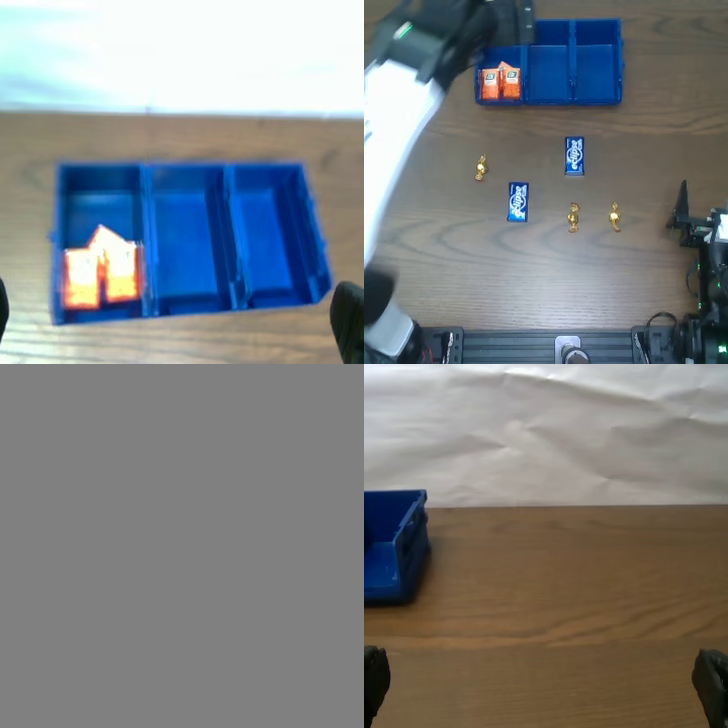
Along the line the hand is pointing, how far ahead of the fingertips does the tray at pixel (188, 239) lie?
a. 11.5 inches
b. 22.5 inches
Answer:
a
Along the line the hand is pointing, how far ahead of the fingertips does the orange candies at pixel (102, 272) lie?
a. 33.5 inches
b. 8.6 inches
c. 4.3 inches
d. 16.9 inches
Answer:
b
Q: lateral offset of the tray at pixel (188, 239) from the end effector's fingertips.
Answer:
0.6 inches right
